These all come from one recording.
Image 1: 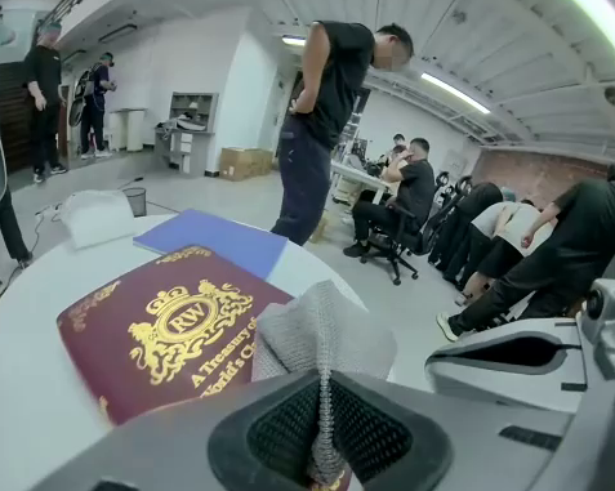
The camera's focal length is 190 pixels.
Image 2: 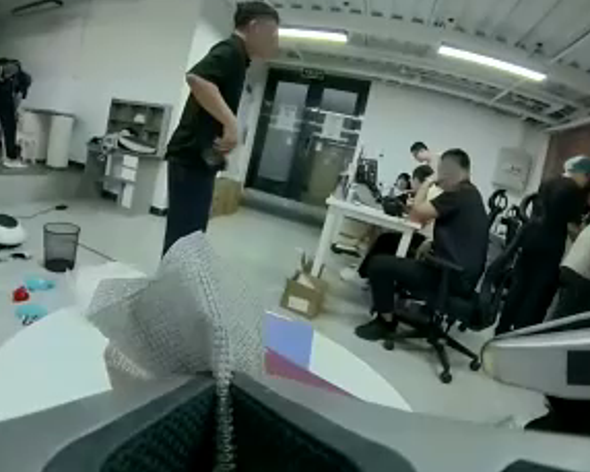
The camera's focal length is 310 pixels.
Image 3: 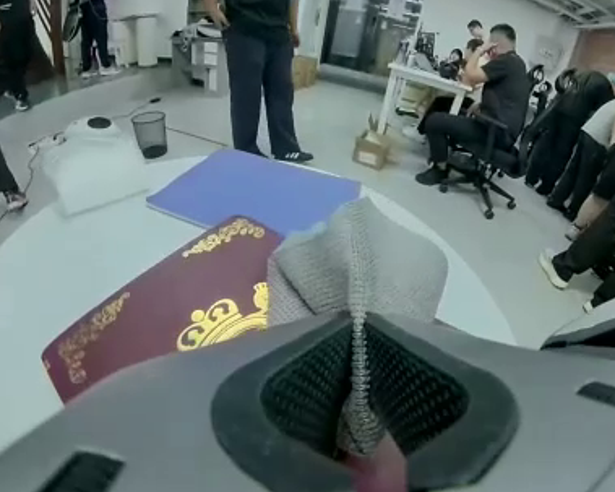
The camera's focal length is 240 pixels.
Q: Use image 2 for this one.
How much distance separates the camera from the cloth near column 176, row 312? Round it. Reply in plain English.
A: 0.1m from the camera.
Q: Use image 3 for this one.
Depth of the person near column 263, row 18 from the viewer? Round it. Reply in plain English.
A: 0.9m from the camera.
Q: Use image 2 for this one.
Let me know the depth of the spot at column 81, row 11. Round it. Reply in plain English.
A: Looks like 2.9m.
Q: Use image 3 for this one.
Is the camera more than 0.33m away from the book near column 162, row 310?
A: Nope.
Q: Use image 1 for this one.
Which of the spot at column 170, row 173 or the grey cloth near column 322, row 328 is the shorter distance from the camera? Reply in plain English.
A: I'd say the grey cloth near column 322, row 328.
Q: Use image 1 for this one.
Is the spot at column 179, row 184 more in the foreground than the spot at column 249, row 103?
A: Yep.
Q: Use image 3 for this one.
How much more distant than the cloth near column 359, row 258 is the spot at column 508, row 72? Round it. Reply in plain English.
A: The spot at column 508, row 72 is 0.8m farther back.
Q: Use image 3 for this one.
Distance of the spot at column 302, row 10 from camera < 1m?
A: Nope.
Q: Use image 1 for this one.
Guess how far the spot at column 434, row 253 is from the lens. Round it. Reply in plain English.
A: 2.3m, roughly.
